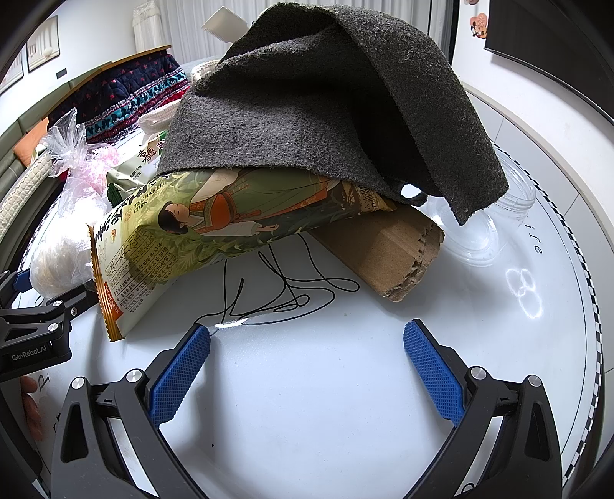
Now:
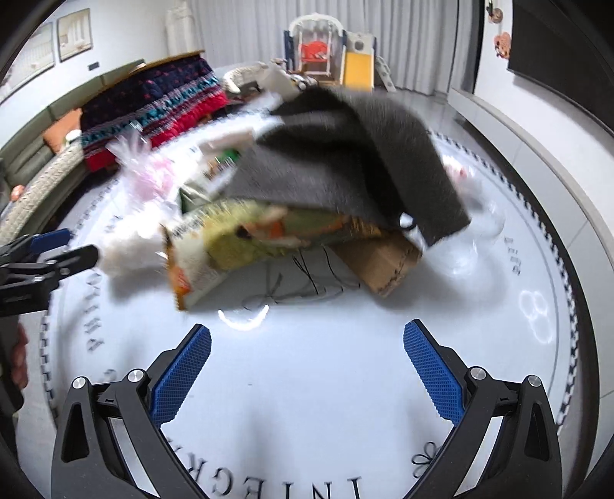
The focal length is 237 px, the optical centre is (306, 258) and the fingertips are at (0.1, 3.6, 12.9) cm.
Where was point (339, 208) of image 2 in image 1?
[320, 166]
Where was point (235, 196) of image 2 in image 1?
[164, 171]
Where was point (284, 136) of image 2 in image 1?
[233, 75]
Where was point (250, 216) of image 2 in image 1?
[181, 194]
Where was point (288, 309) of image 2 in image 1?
[258, 328]
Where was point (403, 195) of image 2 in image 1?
[419, 143]
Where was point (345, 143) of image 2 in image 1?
[324, 78]
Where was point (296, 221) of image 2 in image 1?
[254, 195]
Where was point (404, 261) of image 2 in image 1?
[424, 246]
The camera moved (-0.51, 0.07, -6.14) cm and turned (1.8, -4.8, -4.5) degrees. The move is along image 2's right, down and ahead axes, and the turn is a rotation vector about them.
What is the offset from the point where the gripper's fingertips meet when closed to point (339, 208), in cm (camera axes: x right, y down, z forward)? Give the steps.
In image 1: (320, 166)
Lens distortion: small
With the camera's turn undone = (320, 166) rotated by (-1.8, 4.8, 4.5) degrees = (347, 176)
Disparity in y = 176 - 208 = -32 px
Pixels from centre = 176 - 258 = -82 px
Depth = (focal length · move down - pixels from centre · move ahead) / disparity = (237 · 0.07 - (-82) · (-6.14)) / (-32) = (16.59 - 503.48) / (-32) = -486.89 / (-32) = 15.2 cm
Right of the camera = (x - centre x) · depth / focal length = (339 - 306) · 15.2 / 237 = 2.1 cm
Down from the camera = (y - centre y) · depth / focal length = (208 - 258) · 15.2 / 237 = -3.2 cm
Offset = (right, down, depth) - fingertips = (2.1, -3.2, 15.2) - (0.1, 3.6, 12.9) = (2.0, -6.8, 2.3) cm
Between the fingers? no
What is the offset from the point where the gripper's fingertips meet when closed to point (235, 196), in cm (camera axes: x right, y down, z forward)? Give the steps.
In image 1: (164, 171)
Lens distortion: too large to triangulate
Depth ≈ 15.4 cm
Right of the camera ≈ -4.9 cm
Down from the camera ≈ -4.3 cm
Offset = (right, down, depth) - fingertips = (-4.9, -4.3, 15.4) - (0.1, 3.6, 12.9) = (-5.0, -7.9, 2.5) cm
Between the fingers? no
